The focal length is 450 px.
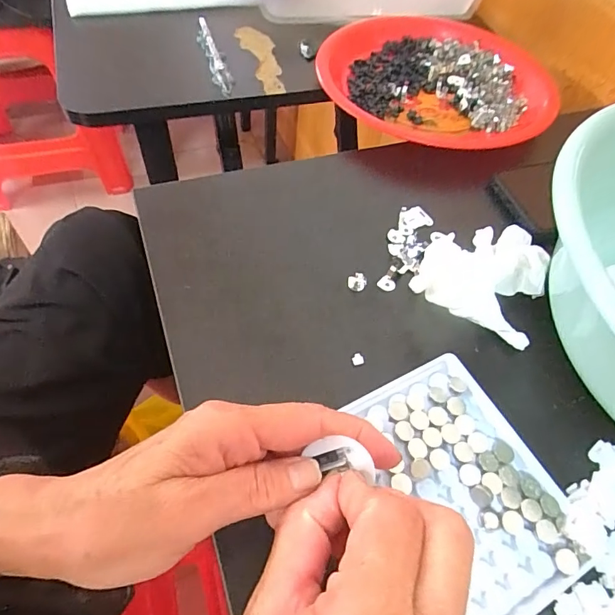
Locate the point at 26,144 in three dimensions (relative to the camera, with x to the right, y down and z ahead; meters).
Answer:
(-0.701, -0.406, 1.132)

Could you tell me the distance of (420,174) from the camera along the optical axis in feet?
1.315

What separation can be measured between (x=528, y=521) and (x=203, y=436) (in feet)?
0.588

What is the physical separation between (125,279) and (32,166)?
1087 mm

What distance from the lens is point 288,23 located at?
0.490 metres

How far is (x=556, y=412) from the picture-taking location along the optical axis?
284mm

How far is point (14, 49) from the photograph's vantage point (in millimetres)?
924

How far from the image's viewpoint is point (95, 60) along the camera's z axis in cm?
54.0

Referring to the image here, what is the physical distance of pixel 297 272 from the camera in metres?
0.326

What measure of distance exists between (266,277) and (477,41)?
38.2 centimetres

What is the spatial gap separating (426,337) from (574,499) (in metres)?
0.120

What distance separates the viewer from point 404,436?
256mm

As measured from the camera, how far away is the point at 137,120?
0.427m

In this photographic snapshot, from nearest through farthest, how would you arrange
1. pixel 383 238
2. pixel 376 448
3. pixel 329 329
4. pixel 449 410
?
pixel 376 448
pixel 449 410
pixel 329 329
pixel 383 238

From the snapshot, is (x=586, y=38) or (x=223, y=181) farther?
(x=586, y=38)

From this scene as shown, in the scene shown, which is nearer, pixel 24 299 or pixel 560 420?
pixel 560 420

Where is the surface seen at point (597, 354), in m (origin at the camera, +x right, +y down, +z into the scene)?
(0.178, 0.029, 0.279)

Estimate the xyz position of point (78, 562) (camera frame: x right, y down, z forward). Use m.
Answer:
(-0.081, 0.091, 0.161)

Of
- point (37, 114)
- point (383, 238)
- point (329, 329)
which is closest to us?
point (329, 329)

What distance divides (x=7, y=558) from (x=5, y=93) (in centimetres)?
152.2

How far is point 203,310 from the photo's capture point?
0.303 metres

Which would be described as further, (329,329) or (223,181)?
(223,181)

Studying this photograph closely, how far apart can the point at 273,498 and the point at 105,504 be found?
63 millimetres
